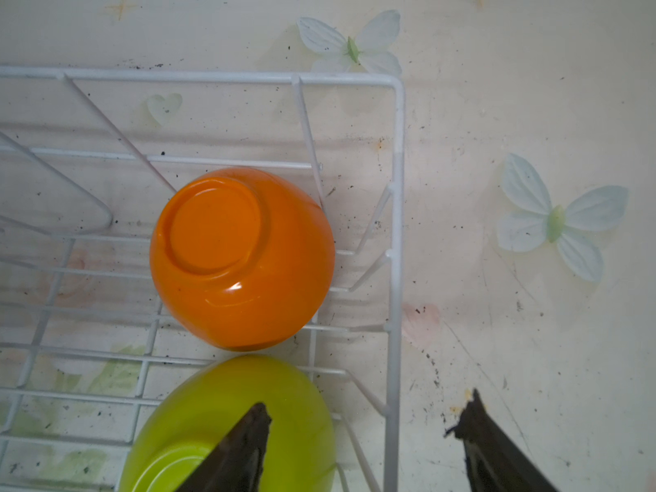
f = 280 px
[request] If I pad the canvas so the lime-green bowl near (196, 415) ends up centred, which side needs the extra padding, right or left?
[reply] Left.
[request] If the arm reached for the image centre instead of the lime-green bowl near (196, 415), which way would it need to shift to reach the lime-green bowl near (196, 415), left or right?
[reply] Left.
